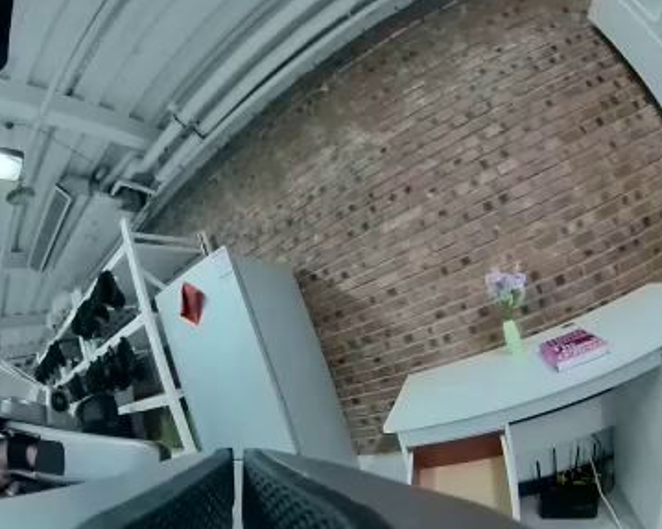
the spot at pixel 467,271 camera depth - 1.35 metres
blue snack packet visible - No
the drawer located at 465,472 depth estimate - 0.78 metres
